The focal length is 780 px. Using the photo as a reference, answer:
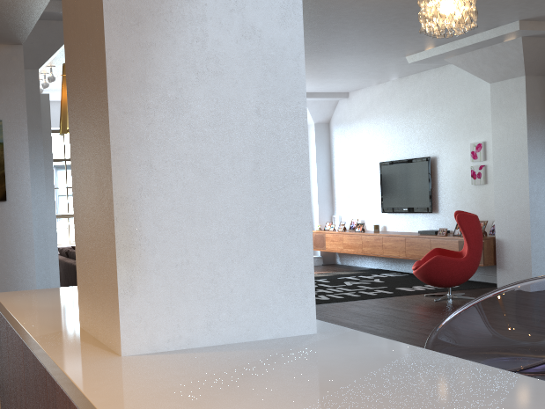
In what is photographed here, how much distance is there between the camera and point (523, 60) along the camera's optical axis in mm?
9197

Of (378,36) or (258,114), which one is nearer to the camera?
(258,114)

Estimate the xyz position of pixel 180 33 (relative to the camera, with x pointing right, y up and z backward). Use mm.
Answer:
(-258, 476, -2176)

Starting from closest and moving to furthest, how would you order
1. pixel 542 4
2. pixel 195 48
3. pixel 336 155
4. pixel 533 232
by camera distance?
pixel 195 48, pixel 542 4, pixel 533 232, pixel 336 155

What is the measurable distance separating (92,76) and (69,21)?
0.37 metres

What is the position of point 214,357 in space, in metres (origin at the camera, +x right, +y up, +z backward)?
(-0.15, -0.40, -2.04)

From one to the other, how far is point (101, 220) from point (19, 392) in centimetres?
107

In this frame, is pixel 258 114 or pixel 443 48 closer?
pixel 258 114

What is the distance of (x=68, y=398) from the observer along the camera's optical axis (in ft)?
6.22

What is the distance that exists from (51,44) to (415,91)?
644 cm

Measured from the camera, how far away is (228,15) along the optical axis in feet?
7.35

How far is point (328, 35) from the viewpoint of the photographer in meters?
8.61

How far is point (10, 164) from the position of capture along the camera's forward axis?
5709 millimetres

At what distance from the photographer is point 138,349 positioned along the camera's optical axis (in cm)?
212

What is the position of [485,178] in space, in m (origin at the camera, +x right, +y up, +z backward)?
(2.79, 0.33, -10.55)

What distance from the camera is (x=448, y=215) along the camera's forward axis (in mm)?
11276

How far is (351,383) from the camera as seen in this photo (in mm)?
1719

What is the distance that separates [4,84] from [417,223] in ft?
24.9

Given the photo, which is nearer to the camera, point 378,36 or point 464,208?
point 378,36

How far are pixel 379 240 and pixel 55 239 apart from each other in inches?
228

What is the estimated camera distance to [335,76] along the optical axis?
1159cm

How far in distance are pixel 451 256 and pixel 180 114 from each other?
25.6 ft

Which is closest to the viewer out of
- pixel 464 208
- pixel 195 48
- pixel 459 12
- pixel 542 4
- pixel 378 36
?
pixel 195 48
